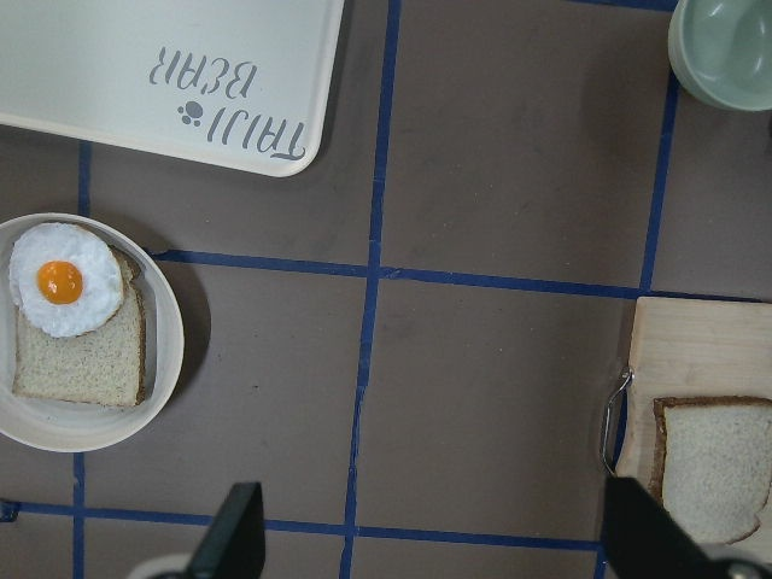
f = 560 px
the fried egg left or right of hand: Left
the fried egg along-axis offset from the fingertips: 0.291 m
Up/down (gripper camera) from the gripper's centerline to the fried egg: Up
